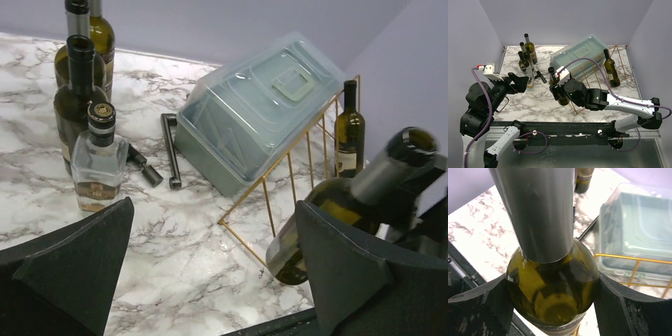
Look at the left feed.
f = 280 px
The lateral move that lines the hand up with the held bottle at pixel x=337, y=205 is 11.6 cm right.
